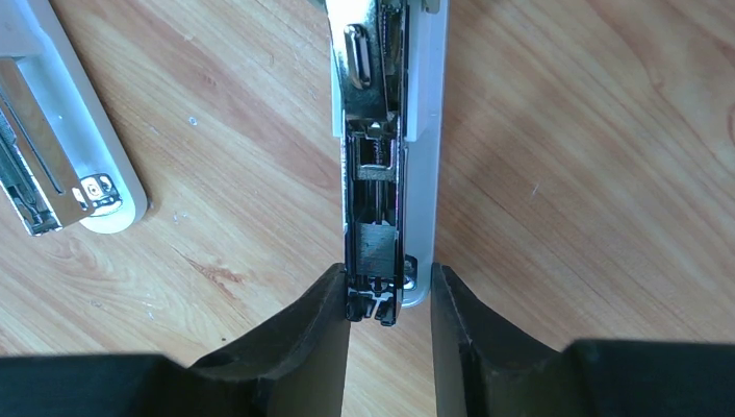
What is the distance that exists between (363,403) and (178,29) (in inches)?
6.08

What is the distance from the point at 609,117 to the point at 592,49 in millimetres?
19

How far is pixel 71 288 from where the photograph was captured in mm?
202

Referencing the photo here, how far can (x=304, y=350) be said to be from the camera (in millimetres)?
77

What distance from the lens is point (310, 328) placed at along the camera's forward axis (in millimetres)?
89

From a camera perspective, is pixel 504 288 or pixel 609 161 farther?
pixel 504 288

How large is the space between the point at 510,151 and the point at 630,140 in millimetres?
33

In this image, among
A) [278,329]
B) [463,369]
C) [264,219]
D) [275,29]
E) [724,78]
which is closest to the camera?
[463,369]

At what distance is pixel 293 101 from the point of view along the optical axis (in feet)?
0.470

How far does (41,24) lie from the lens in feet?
0.480

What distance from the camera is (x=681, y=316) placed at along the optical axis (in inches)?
5.34

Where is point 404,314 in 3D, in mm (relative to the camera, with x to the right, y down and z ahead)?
(14, 39, 162)

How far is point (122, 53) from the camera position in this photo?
15.3 cm

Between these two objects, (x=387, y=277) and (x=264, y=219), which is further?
(x=264, y=219)

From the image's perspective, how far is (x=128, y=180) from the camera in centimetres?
16.3

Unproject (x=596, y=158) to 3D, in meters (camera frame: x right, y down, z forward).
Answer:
(0.066, -0.014, 0.126)

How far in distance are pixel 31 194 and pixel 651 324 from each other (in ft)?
0.671

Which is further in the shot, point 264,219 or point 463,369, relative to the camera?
point 264,219

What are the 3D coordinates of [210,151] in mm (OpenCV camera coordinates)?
(-54, -20, 158)

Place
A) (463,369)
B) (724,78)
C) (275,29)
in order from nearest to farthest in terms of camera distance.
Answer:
(463,369) → (724,78) → (275,29)

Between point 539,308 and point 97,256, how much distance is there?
0.177 m

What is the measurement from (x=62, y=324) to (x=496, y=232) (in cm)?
20.3

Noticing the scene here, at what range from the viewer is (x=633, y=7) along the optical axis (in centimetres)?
11.0
